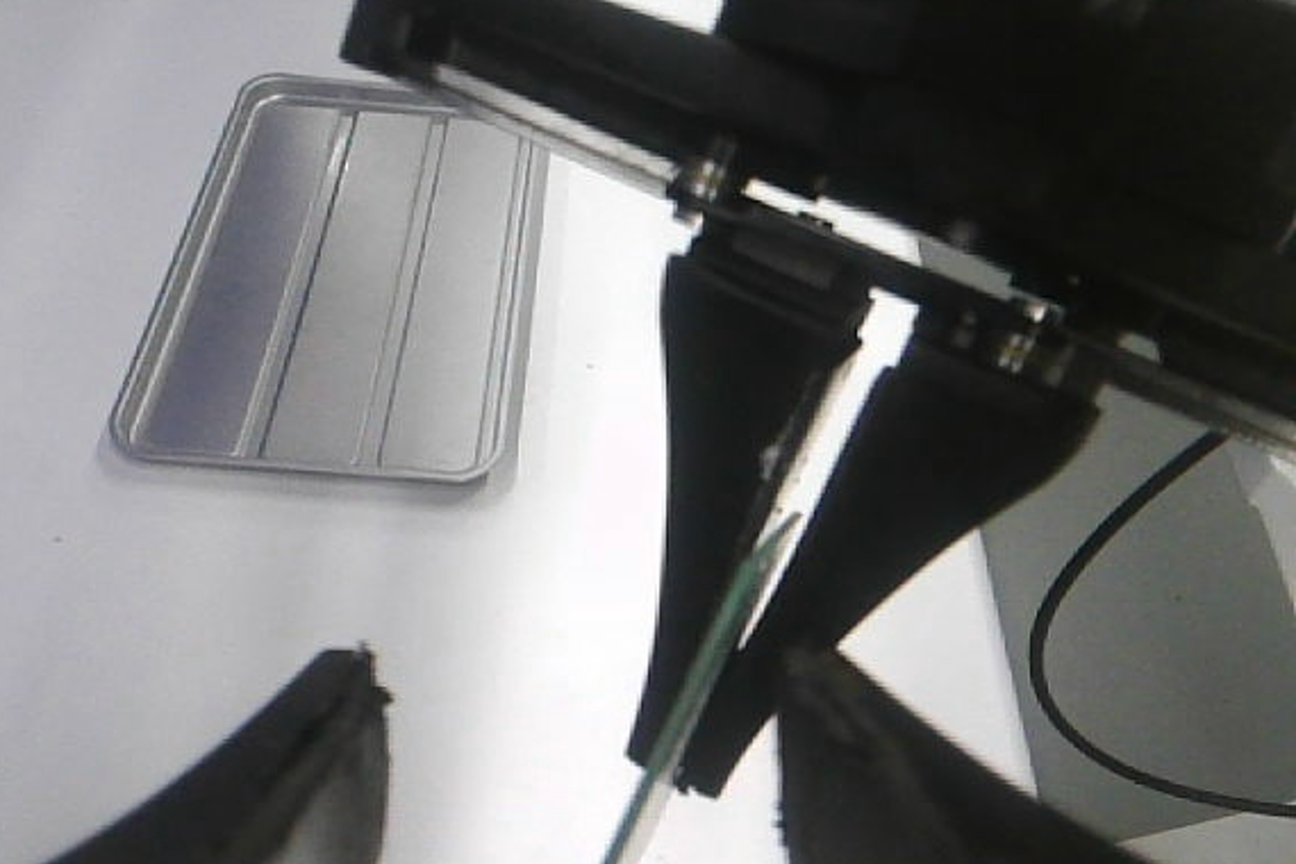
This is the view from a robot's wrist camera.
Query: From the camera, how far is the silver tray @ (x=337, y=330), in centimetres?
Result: 45.9cm
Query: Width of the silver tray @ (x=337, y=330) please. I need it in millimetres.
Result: 149mm
